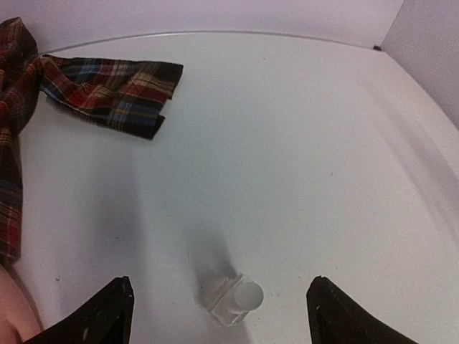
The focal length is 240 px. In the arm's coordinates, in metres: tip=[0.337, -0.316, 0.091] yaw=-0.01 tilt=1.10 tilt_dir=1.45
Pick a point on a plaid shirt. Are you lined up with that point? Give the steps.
Plaid shirt: pixel (118, 94)
Going straight down, the gripper lands at: (201, 305)
Gap right in the picture ≈ -0.104 m
Gap up in the picture ≈ 0.193 m
Picture right, in the arm's axes = (cos(yaw), sin(yaw)) = (cos(-0.01), sin(-0.01)) = (1.000, -0.010)
Picture up, in the arm's axes = (-sin(yaw), cos(yaw)) = (0.010, 1.000)
Move = gap right × picture right + gap up × picture up = -0.104 × (1.000, -0.010) + 0.193 × (0.010, 1.000) = (-0.102, 0.194) m
Goal = tip + move = (0.337, -0.316) + (-0.102, 0.194) = (0.235, -0.122) m
Distance to move = √((-0.102)² + 0.194²) = 0.219 m
Lined up (within 0.02 m)? 0.219 ≥ 0.02, so no
